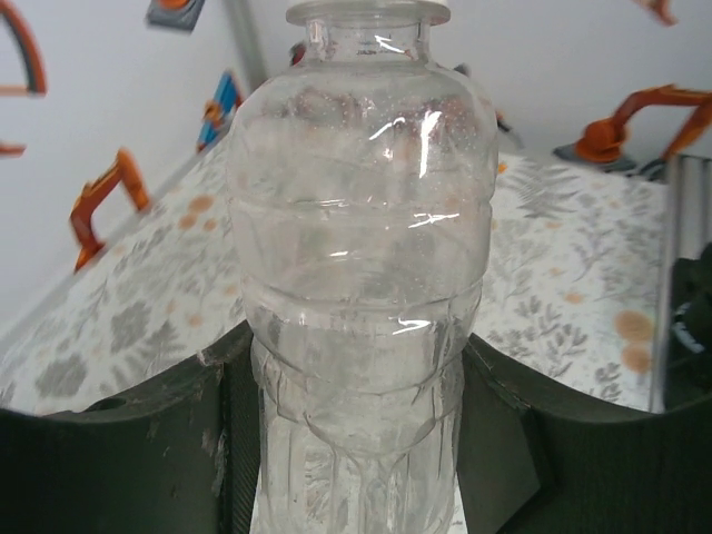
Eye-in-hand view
Relative to the camera, the spot at pixel (132, 362) sits at a depth of 51.5 centimetres.
Measured from the camera, the spot at pixel (423, 358) is 8.3 centimetres away.
In terms of distance to the camera, between the spot at pixel (671, 76) and the spot at pixel (373, 230) the larger belongs to the spot at pixel (671, 76).
In camera coordinates, the spot at pixel (550, 516) has a depth of 6.2 centimetres.
The distance from the camera to the spot at pixel (323, 118) is 7.2 centimetres.
The spot at pixel (220, 150) appears at a camera distance of 76.7 centimetres.
